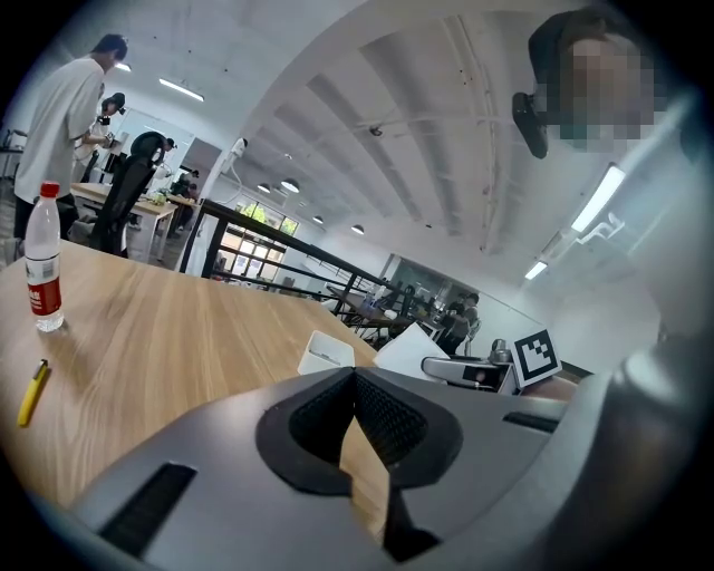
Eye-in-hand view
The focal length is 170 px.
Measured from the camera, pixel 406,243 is 5.17m away.
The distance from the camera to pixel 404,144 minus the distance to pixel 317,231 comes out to -3.41m.
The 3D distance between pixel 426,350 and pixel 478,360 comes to 0.08m.
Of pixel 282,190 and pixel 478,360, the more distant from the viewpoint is pixel 282,190.
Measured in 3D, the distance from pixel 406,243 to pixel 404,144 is 2.99m.
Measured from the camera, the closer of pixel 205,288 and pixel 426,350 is pixel 426,350.
